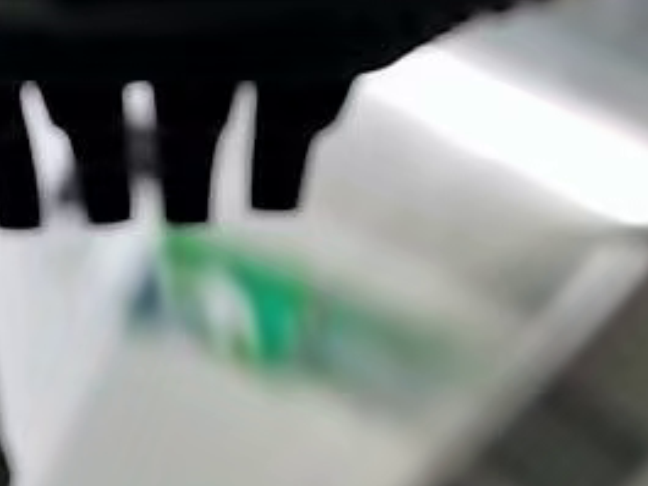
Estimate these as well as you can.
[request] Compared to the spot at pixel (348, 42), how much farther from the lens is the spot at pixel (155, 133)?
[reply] 75 mm.
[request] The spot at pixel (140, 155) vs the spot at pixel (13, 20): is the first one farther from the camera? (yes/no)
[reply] Yes.
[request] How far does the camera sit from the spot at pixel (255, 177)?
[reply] 169 mm.
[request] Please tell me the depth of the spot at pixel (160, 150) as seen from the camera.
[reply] 147 mm.
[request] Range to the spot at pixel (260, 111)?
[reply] 154 mm.
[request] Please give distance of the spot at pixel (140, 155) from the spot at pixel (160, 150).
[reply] 5 mm.
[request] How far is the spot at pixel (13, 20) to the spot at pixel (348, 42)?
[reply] 32 mm.
